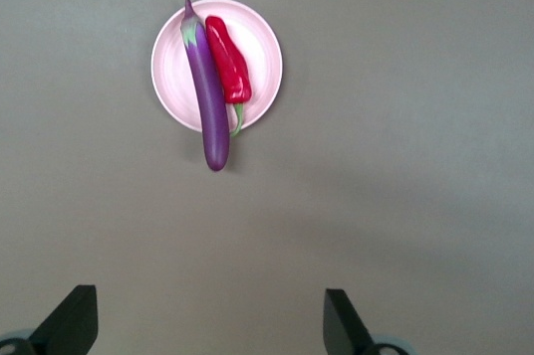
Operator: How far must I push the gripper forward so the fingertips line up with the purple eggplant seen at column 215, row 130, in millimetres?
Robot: About 401 millimetres
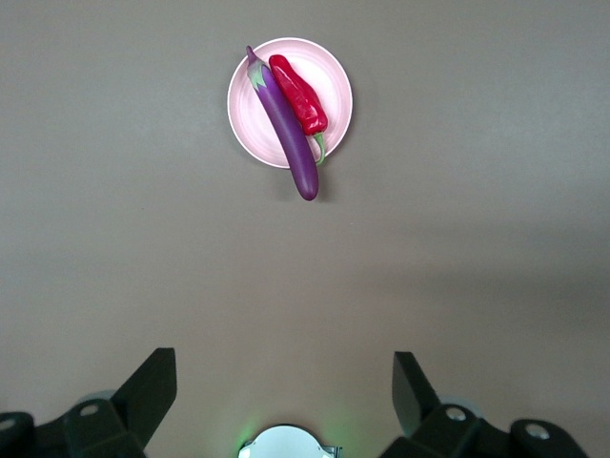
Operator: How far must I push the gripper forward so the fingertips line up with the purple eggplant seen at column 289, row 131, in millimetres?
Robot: About 406 millimetres
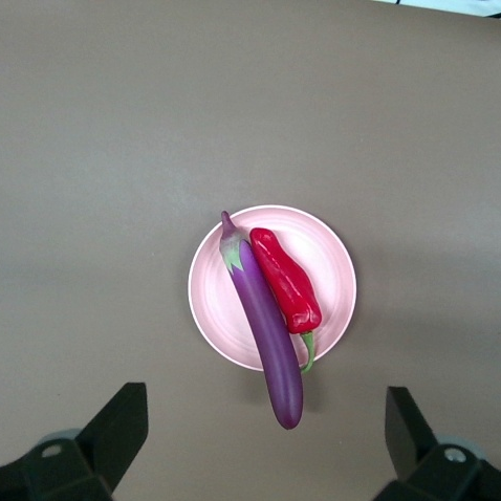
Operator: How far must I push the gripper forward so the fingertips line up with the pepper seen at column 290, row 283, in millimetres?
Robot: About 297 millimetres
